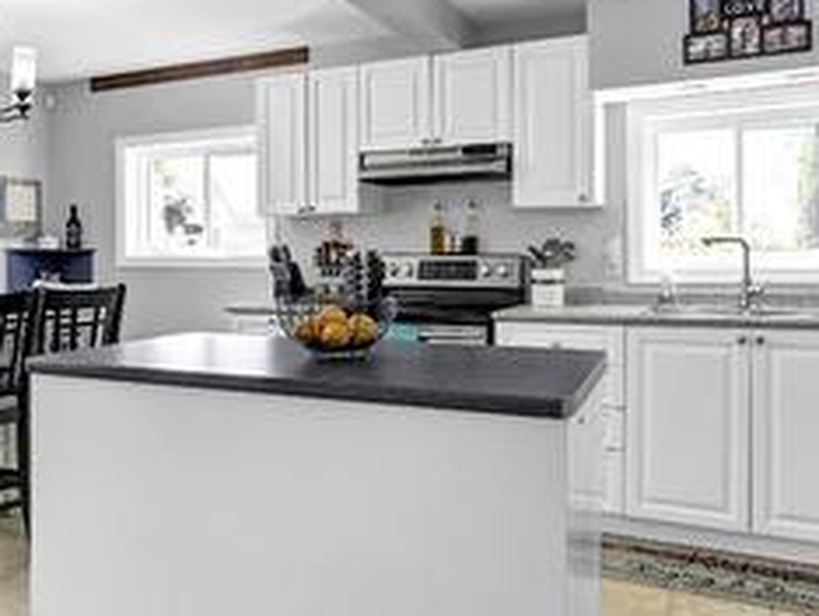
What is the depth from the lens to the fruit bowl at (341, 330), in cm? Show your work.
Opposite edges: (278, 318), (387, 332)
Physical size across the view ≈ 23.7 cm
Size in the image = √((387 - 278)² + (332 - 318)²) = 110 px
Focal length ≈ 790 px
Distance from the camera = focal length · physical size / size in the image = 790 · 23.7 / 110 = 170.2 cm
